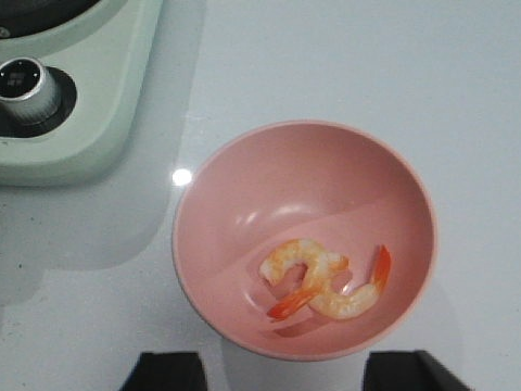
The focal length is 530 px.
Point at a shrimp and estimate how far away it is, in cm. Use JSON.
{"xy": [322, 263], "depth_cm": 30.3}
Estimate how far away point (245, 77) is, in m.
0.389
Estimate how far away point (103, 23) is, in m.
0.339
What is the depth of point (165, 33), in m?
0.411
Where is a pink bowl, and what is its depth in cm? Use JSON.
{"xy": [320, 181], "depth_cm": 31.7}
